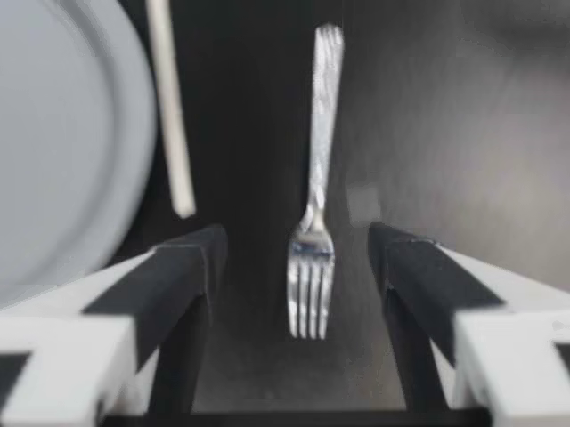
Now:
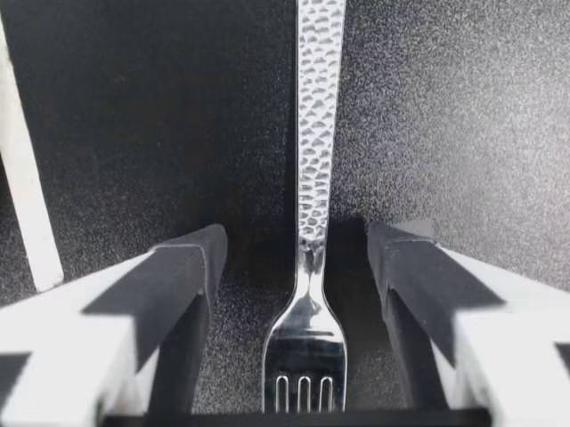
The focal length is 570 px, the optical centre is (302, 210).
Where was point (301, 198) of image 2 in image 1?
[311, 166]
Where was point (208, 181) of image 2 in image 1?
[266, 157]
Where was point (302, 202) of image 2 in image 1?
[311, 167]
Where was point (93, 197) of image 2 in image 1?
[209, 162]
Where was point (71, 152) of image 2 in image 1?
[200, 140]
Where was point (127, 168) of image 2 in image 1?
[227, 149]
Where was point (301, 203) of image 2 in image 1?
[311, 168]
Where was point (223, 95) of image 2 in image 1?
[275, 115]
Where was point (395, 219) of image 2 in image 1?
[357, 179]
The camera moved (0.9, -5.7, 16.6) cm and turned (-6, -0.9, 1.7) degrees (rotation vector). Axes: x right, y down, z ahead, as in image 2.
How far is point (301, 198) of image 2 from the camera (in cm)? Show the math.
Match in image 1: (311, 166)
Lens distortion: small
With the camera's turn undone = (311, 166) rotated by (6, 0.9, -1.7) degrees = (318, 105)
Shift in y = 105 - 198 = -93 px
Pixels from centre = 105 - 210 = -105 px
Depth = (focal length * move down - pixels from centre * move ahead) / shift = (570 * (-5.7) - (-105) * 16.6) / (-93) = (-3249 - (-1743)) / (-93) = -1506 / (-93) = 16.2 cm
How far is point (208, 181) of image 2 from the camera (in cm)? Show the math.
Match in image 1: (266, 157)
Lens distortion: small
With the camera's turn undone = (266, 157) rotated by (6, 0.9, -1.7) degrees = (272, 97)
Shift in y = 97 - 181 = -84 px
Pixels from centre = 97 - 210 = -113 px
Depth = (focal length * move down - pixels from centre * move ahead) / shift = (570 * (-5.7) - (-113) * 16.6) / (-84) = (-3249 - (-1875.8)) / (-84) = -1373.2 / (-84) = 16.3 cm
